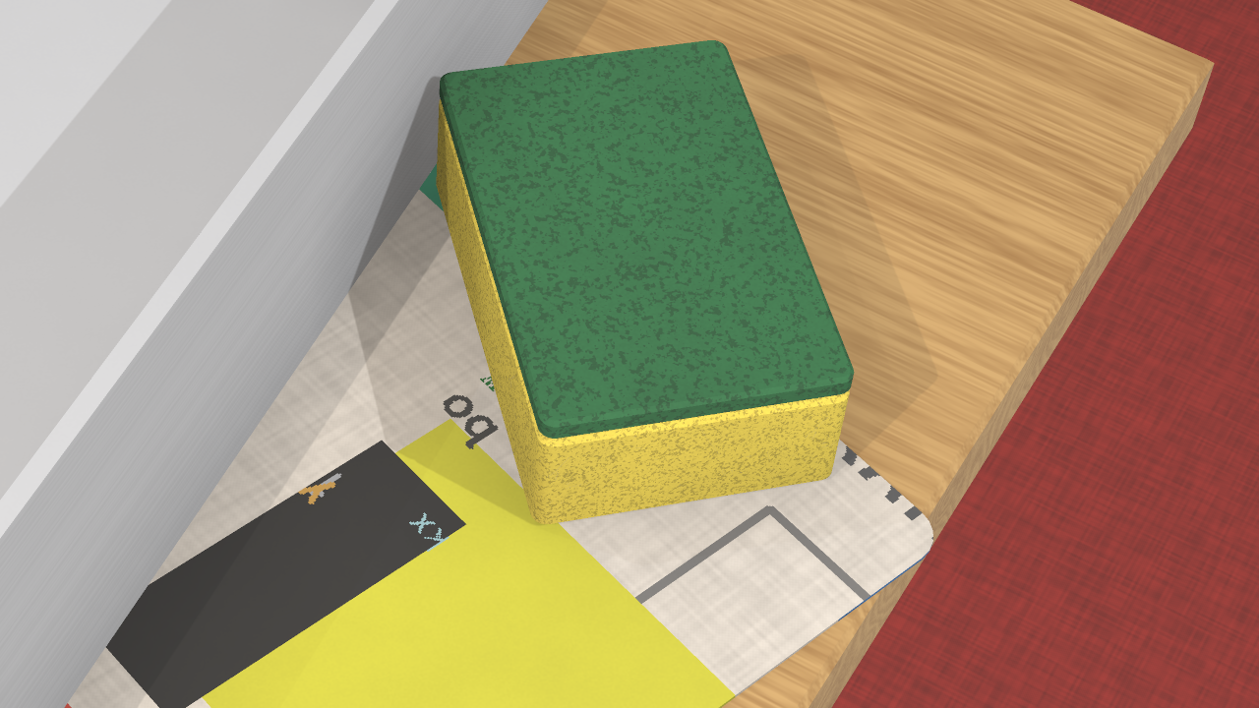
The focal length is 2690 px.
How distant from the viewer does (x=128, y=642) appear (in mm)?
581

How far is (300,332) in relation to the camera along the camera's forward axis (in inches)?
24.67

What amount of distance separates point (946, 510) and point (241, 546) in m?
0.169

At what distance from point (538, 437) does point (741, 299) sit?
2.28 inches

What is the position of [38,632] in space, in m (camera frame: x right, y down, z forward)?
(-0.119, 0.056, 0.540)

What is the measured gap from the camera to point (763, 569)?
23.88 inches

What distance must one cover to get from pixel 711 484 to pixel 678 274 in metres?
0.048

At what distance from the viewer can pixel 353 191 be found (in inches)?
24.64

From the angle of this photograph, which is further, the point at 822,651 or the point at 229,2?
the point at 229,2

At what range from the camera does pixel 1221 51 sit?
1941 mm

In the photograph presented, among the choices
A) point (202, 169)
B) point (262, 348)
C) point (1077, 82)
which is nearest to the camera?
point (262, 348)

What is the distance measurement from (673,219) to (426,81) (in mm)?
73

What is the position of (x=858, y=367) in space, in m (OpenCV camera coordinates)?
(0.055, 0.003, 0.648)

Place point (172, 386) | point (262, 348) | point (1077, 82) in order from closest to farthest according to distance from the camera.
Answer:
point (172, 386) → point (262, 348) → point (1077, 82)

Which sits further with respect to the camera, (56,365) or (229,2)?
(229,2)

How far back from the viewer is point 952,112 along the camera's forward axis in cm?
70.7

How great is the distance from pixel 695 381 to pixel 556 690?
0.243ft

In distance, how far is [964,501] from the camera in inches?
65.38

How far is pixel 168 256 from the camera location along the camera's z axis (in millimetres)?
648

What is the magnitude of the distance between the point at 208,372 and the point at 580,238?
3.64 inches

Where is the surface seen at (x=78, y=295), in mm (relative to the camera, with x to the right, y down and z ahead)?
(-131, -14, 638)

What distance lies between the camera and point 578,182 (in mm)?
626

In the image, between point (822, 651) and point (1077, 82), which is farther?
point (1077, 82)
